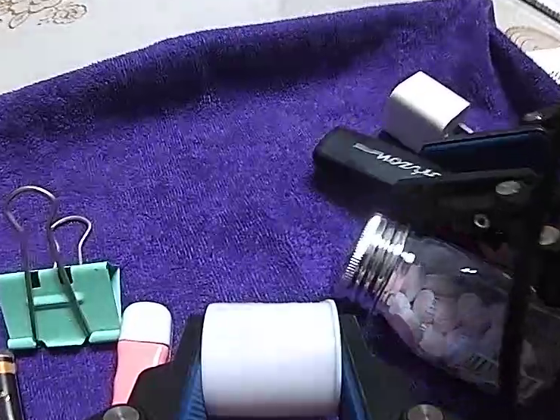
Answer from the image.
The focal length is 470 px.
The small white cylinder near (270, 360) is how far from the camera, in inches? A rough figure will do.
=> Measured from the camera, the small white cylinder near (270, 360) is 4 in away.
